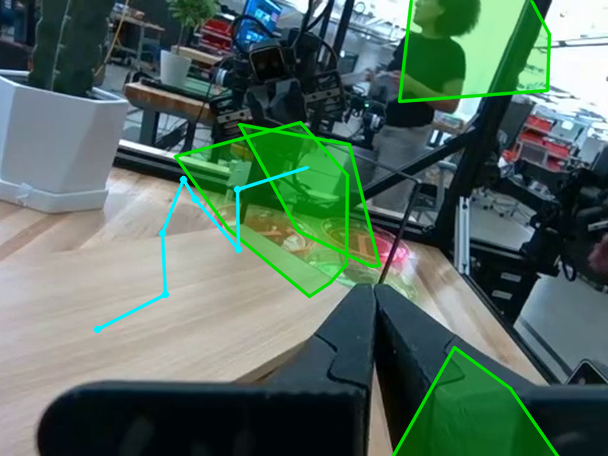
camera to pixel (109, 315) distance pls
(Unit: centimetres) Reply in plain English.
Roughly 30.6 centimeters.

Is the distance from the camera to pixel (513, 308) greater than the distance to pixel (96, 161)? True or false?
True.

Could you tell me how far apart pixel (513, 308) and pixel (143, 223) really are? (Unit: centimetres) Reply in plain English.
Just about 74.0 centimeters.

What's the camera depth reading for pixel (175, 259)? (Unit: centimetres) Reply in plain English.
The depth is 40.9 centimeters.

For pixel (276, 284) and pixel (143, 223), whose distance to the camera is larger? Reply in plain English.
Farther: pixel (143, 223)

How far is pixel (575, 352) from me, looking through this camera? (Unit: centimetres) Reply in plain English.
The depth is 252.1 centimeters.

